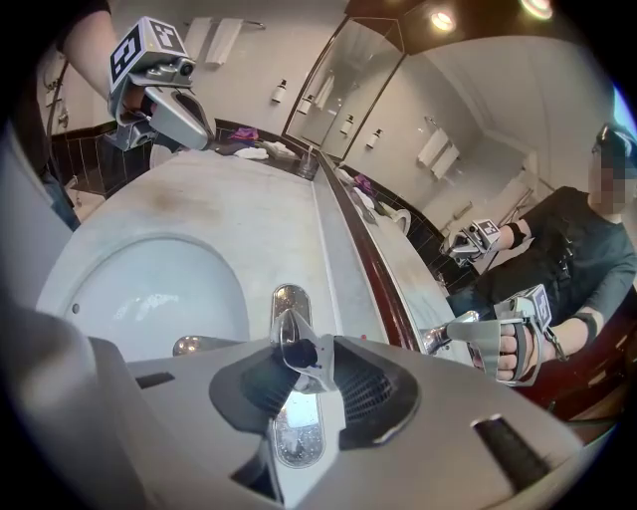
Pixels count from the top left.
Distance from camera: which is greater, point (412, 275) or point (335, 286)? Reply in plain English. Of the pair point (412, 275) and point (335, 286), the one farther out is point (412, 275).
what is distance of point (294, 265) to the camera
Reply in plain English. The camera is separated from point (294, 265) by 30.9 centimeters.
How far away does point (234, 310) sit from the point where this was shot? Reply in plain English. Point (234, 310) has a depth from the camera of 20.5 centimeters.
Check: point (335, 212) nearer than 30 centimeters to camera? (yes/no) no
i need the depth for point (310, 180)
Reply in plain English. Along the camera's viewing axis, point (310, 180) is 74.0 centimeters out.
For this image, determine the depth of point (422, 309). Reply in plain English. Measured from the camera, point (422, 309) is 40.0 centimeters away.
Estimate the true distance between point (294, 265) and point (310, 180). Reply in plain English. The segment joining point (294, 265) and point (310, 180) has a length of 60.2 centimeters.
